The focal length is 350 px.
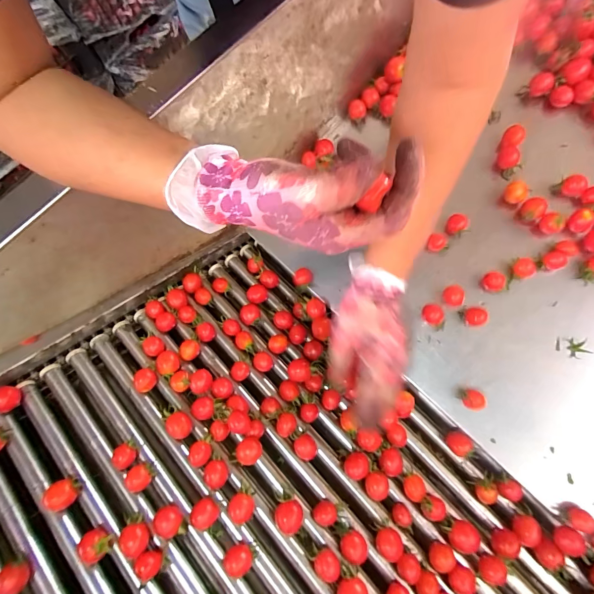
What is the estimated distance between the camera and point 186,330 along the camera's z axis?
0.49m

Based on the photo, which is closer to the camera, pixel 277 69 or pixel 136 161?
pixel 136 161

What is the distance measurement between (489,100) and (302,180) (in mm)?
208

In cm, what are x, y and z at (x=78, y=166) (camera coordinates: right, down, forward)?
(-16.7, -10.0, 26.9)

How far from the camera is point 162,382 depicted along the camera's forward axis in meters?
0.44

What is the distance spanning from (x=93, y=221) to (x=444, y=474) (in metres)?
0.50

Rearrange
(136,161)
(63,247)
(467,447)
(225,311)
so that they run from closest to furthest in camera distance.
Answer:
(136,161), (63,247), (467,447), (225,311)

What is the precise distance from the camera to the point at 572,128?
1.598 ft

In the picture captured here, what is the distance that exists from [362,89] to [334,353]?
407 mm

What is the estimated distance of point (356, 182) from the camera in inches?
8.00

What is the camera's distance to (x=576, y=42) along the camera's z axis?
46.2cm

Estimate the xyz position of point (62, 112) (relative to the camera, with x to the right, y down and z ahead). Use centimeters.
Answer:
(-17.1, -13.5, 25.7)

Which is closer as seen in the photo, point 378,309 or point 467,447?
point 378,309

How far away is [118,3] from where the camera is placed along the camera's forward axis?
977 millimetres

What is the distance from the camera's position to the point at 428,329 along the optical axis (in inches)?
18.61

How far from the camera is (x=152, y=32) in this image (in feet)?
3.55

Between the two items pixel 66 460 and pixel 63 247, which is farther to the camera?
pixel 66 460

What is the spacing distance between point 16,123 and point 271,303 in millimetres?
345

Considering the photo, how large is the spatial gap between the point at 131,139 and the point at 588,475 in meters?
0.57

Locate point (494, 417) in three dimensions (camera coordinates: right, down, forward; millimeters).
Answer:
(244, 149, 433)

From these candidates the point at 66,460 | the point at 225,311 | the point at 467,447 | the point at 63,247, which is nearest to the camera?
the point at 63,247

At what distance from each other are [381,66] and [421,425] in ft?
1.70

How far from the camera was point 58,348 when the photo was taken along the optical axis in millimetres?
436
